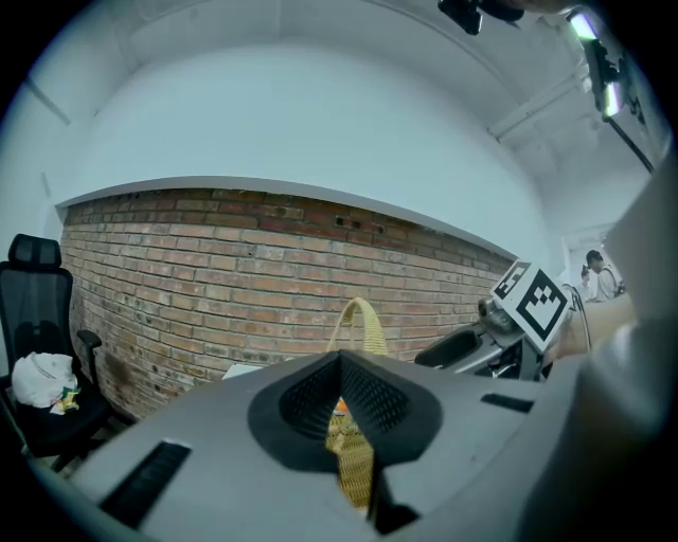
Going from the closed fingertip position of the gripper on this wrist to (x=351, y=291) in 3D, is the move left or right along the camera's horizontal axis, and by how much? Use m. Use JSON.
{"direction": "right", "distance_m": 0.046}

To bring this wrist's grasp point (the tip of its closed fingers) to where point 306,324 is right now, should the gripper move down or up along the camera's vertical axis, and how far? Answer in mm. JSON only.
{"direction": "down", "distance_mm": 150}

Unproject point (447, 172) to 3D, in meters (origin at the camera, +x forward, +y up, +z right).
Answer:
(0.661, 0.527, 0.572)

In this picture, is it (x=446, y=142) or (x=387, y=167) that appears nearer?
(x=387, y=167)

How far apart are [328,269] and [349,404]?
0.558 metres

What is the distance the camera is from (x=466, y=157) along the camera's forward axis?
0.730 meters

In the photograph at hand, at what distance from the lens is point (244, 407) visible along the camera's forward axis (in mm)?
43

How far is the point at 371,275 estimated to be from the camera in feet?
2.231

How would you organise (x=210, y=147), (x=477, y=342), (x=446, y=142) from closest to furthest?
(x=477, y=342) < (x=210, y=147) < (x=446, y=142)

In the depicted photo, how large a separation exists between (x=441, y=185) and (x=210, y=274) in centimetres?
108.6

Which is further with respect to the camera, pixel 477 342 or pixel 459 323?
pixel 459 323

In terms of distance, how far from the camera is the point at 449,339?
20.2 cm

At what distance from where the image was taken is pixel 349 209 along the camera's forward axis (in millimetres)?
672

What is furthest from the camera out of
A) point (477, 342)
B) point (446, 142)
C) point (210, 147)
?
point (446, 142)

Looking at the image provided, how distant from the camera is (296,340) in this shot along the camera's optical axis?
59.0cm

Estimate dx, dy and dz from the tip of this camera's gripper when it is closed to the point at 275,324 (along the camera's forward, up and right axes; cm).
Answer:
(46.7, -14.6, -24.6)

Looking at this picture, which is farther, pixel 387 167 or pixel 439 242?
pixel 439 242

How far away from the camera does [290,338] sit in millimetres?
586

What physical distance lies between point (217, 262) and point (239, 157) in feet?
1.304

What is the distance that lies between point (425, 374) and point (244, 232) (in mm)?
681

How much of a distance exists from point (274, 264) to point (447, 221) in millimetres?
770

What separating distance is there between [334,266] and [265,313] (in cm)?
32.7

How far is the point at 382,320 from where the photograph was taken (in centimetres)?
68.1

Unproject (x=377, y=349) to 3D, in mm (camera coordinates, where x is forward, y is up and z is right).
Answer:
(148, -77, 39)

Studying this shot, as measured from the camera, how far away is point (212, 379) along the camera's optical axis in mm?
491

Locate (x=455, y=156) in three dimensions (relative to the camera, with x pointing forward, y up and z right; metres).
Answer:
(0.695, 0.688, 0.689)

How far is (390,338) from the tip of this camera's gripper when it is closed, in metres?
0.669
